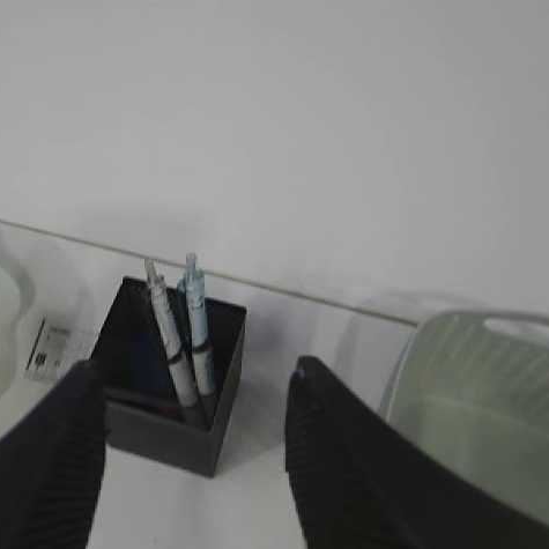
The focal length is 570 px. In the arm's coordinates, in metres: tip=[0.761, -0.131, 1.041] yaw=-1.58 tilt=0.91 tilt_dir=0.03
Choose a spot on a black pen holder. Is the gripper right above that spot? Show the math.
Black pen holder: at (172, 427)
Going straight down, the gripper lands at: (205, 491)
Gap right in the picture ≈ -0.015 m
Gap up in the picture ≈ 0.022 m
Picture right, in the arm's axes = (cos(yaw), sin(yaw)) = (cos(-1.58), sin(-1.58)) = (-0.009, -1.000)
Picture up, in the arm's axes = (-sin(yaw), cos(yaw)) = (1.000, -0.009)
Move = gap right * picture right + gap up * picture up = -0.015 * (-0.009, -1.000) + 0.022 * (1.000, -0.009) = (0.022, 0.015) m
Target = tip + move = (0.761, -0.131) + (0.022, 0.015) = (0.783, -0.116) m
Length of the move = sqrt(0.022^2 + 0.015^2) = 0.027 m
Lined up (within 0.02 m)? 0.027 >= 0.02, so no
